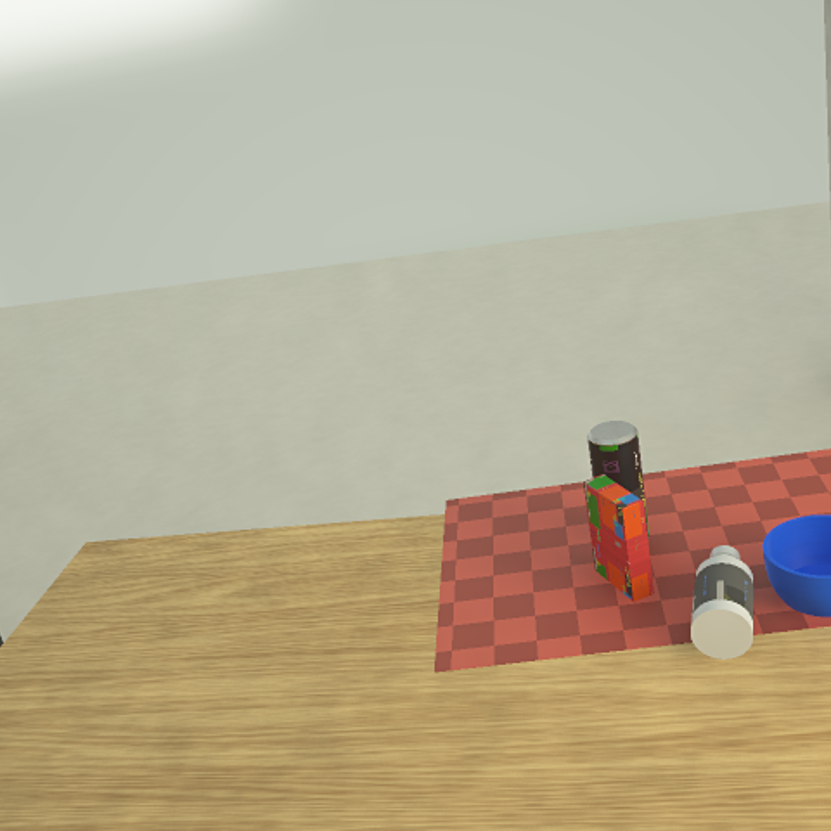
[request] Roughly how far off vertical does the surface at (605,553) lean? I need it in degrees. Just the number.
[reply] 0
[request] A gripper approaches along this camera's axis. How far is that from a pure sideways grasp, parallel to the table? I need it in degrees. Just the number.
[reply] 23
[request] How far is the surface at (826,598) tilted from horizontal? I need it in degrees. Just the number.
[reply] 81
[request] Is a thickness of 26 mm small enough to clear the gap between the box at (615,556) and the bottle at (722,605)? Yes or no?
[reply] yes
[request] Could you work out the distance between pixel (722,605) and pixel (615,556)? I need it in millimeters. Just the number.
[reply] 150
